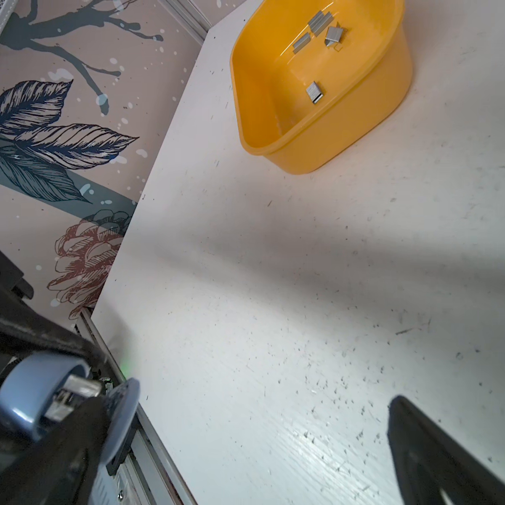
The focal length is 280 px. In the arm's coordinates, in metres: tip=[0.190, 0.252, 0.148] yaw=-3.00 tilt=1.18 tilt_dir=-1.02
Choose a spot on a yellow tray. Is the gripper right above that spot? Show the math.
Yellow tray: pixel (297, 132)
Going straight down, the gripper lands at: (396, 418)
Error right in the picture ≈ -0.001 m
Error up in the picture ≈ 0.192 m
Picture right, in the arm's axes = (cos(yaw), sin(yaw)) = (cos(-3.00), sin(-3.00)) = (-0.990, -0.141)
Picture up, in the arm's axes = (-sin(yaw), cos(yaw)) = (0.141, -0.990)
Move = error right * picture right + error up * picture up = -0.001 * (-0.990, -0.141) + 0.192 * (0.141, -0.990) = (0.028, -0.190) m
Target = tip + move = (0.190, 0.252) + (0.028, -0.190) = (0.218, 0.062) m
Distance to move = sqrt(0.028^2 + (-0.190)^2) = 0.192 m
Lined up (within 0.02 m)? 0.192 >= 0.02, so no
